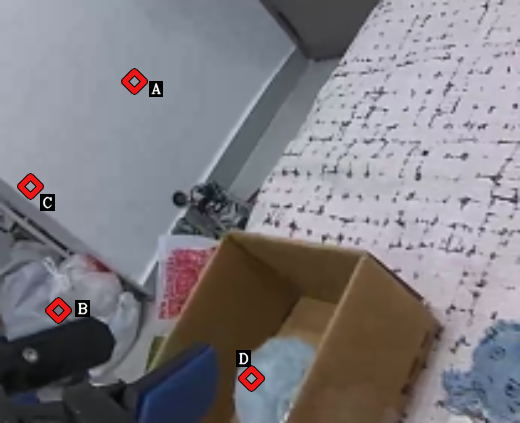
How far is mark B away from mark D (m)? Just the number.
1.25
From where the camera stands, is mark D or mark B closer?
mark D
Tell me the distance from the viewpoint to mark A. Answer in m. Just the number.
1.47
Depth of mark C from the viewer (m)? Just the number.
1.32
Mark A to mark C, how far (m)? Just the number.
0.39
